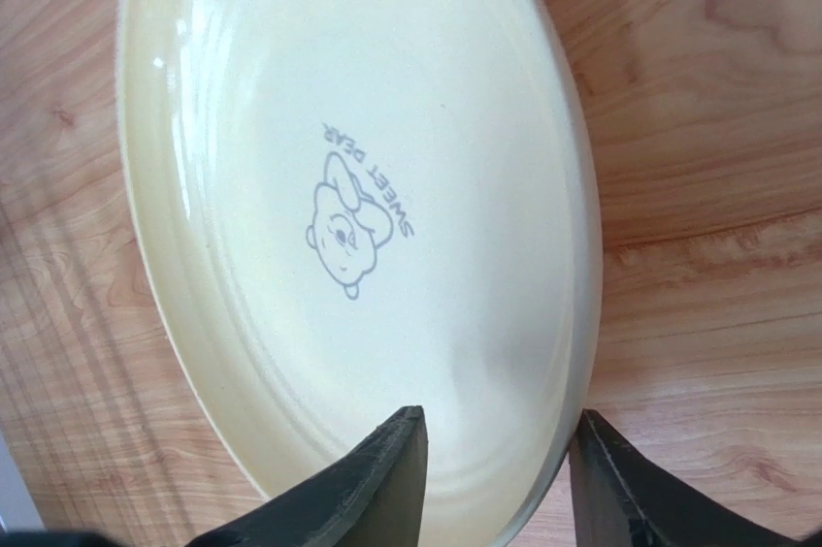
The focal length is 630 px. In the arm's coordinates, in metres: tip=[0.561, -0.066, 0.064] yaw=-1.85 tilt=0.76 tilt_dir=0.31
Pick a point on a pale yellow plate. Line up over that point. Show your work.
Pale yellow plate: pixel (351, 218)
Spot straight below the gripper: (527, 395)
Error right in the picture ≈ -0.062 m
Error up in the picture ≈ 0.045 m
Picture right, in the arm's axes = (cos(yaw), sin(yaw)) = (cos(-1.85), sin(-1.85)) = (-0.276, -0.961)
Picture up, in the arm's axes = (-sin(yaw), cos(yaw)) = (0.961, -0.276)
Move = error right · picture right + error up · picture up = -0.062 · (-0.276, -0.961) + 0.045 · (0.961, -0.276) = (0.060, 0.047) m
Target = tip + move = (0.561, -0.066) + (0.060, 0.047) = (0.621, -0.019) m
Length of the move = √(0.060² + 0.047²) = 0.076 m
Lined up to begin with (within 0.02 m)? 0.076 ≥ 0.02, so no
